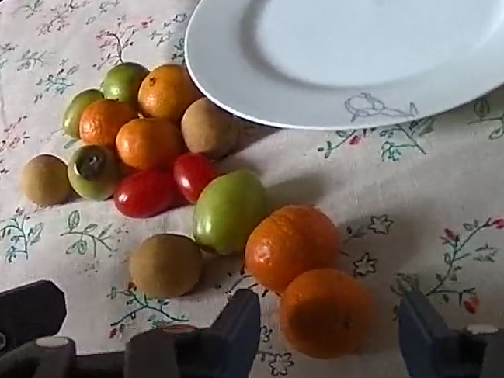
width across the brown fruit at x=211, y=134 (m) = 0.029
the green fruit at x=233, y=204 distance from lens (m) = 0.222
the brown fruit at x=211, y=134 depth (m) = 0.260
